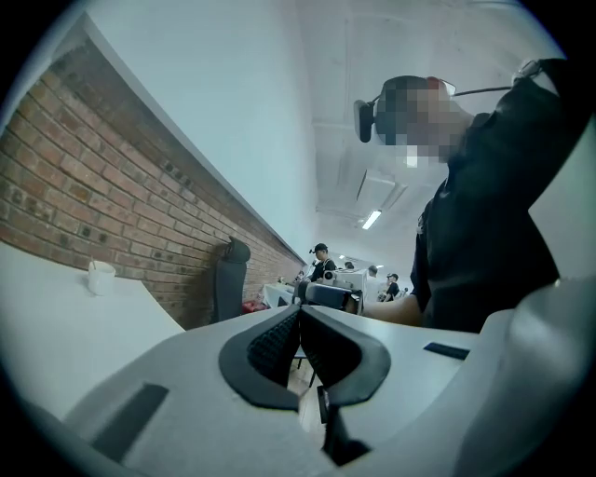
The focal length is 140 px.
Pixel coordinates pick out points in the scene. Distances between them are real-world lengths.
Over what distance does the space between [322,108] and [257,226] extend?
177.8 centimetres

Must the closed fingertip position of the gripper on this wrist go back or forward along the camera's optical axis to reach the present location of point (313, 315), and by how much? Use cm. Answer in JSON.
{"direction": "back", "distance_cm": 2.1}

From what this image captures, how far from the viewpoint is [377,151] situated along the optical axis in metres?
1.842

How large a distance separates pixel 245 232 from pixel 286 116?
3.016 ft

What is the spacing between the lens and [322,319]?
8.3 cm

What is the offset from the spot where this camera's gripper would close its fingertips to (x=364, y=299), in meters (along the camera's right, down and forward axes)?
(0.123, 0.072, 0.139)

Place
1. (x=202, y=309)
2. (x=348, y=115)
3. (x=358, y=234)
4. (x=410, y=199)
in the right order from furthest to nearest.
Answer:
(x=358, y=234) > (x=410, y=199) > (x=348, y=115) > (x=202, y=309)

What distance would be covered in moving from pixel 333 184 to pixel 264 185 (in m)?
2.447

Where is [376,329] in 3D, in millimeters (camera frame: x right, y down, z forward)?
(43, 51, 63)

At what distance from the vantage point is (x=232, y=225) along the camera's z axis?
906mm

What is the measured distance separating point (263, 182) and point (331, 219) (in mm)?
3638

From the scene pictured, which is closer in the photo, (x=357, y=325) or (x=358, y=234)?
(x=357, y=325)

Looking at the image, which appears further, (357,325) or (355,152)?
(355,152)

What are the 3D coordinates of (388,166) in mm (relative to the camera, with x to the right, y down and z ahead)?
(1529, -1188, 1987)

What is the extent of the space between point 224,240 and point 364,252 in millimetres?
3873

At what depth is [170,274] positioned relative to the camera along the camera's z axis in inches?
20.49

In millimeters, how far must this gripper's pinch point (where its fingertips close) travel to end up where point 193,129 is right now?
633

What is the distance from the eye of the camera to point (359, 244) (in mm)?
3936

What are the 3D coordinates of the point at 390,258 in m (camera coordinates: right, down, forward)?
(2.687, 0.642, 3.632)

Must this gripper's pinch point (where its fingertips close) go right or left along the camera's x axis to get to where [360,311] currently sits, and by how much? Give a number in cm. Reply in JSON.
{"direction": "right", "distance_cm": 11.0}

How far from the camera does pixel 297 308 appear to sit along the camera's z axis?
0.101 m

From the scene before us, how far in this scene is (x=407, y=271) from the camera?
3.406 metres

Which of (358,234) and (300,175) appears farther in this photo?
(358,234)

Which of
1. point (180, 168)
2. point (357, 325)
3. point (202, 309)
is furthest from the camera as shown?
point (202, 309)

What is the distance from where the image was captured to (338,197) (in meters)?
3.322

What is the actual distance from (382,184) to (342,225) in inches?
81.13

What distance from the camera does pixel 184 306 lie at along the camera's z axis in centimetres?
62.8
